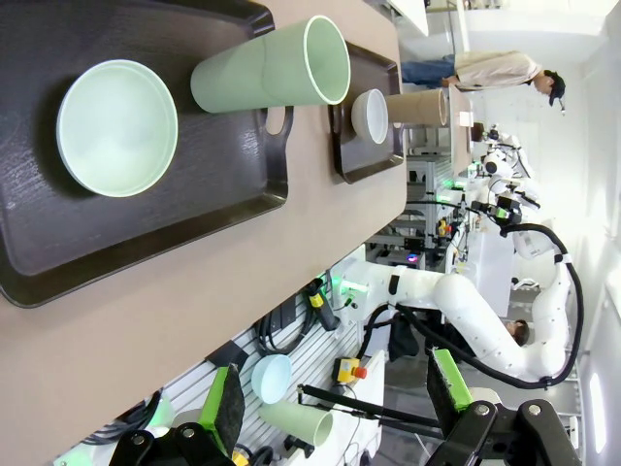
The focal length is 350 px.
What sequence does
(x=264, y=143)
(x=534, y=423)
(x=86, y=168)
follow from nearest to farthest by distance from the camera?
(x=534, y=423)
(x=86, y=168)
(x=264, y=143)

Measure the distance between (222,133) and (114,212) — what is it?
0.558 ft

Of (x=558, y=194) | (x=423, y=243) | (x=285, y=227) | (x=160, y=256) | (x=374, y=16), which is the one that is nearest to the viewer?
(x=160, y=256)

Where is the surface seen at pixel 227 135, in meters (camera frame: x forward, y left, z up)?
(0.418, 0.103, 0.128)

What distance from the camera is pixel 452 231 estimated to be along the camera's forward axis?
2.571 m

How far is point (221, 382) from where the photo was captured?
11.6 cm

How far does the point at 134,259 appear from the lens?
30.1cm

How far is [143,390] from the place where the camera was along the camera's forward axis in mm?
342

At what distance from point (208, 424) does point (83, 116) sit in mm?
269

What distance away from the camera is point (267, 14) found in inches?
16.38

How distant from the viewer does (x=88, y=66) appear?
0.251 m

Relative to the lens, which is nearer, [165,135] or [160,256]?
[165,135]

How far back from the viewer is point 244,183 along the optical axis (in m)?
0.456

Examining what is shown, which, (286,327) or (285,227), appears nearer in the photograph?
(285,227)

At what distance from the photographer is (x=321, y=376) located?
3.400 feet

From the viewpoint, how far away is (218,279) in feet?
1.437

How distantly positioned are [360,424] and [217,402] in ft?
4.212

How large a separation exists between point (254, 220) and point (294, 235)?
0.105m

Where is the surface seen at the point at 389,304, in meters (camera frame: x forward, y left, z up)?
(1.018, -0.236, -0.196)

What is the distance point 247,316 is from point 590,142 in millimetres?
5651

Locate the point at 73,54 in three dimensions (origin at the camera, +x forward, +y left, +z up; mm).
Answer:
(234, 213, 165)

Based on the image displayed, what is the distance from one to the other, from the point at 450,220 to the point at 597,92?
3.702 meters

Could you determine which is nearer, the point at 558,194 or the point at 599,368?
the point at 599,368
